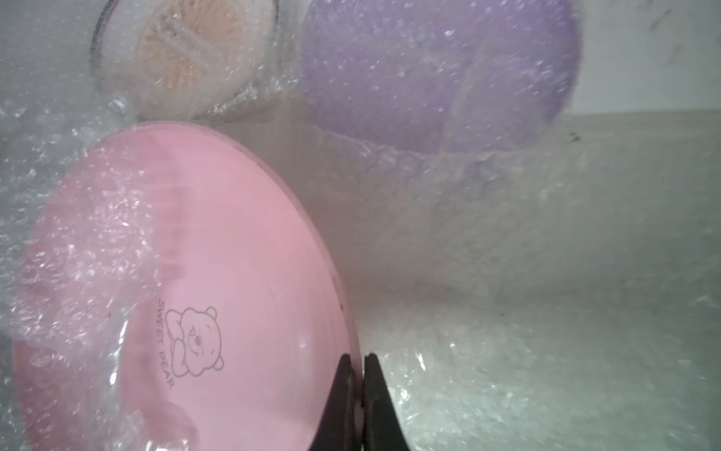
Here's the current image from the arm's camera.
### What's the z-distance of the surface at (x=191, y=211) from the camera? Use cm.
12.3

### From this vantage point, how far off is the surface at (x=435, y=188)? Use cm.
19.6

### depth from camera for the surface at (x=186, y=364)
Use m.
0.134

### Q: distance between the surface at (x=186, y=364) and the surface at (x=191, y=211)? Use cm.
7.6

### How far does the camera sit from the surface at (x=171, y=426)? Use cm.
13.3

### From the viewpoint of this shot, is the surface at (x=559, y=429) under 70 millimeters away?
no

